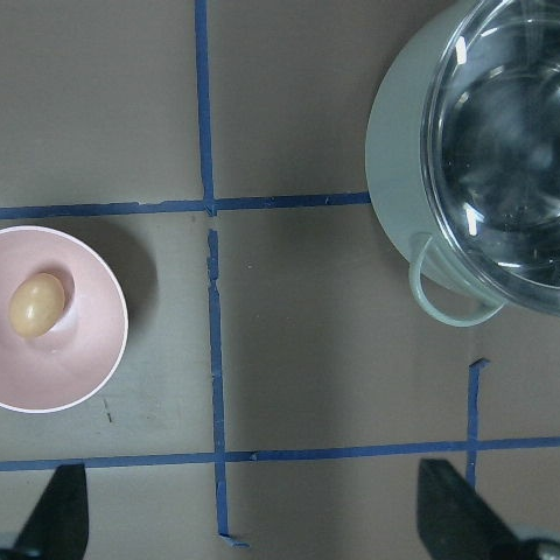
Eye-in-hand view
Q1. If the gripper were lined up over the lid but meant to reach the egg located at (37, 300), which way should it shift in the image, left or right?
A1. left

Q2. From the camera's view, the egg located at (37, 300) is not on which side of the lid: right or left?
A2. right

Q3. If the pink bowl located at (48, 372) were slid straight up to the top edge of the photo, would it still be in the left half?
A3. yes

